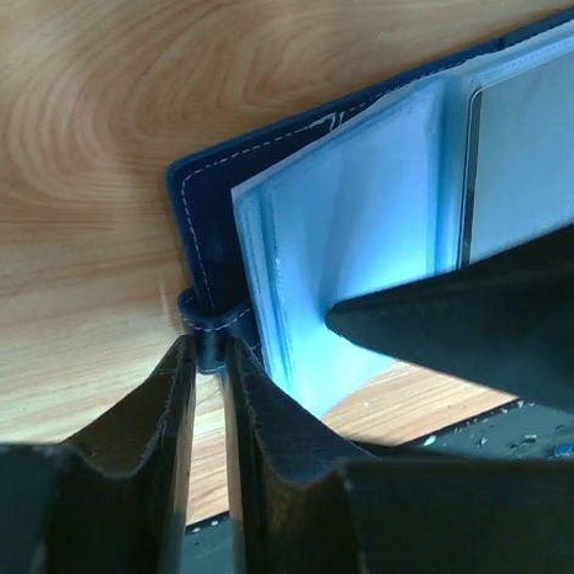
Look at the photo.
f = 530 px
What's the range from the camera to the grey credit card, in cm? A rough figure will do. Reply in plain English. It's 15 cm away.
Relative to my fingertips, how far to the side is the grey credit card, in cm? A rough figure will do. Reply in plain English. That's 10 cm to the right.
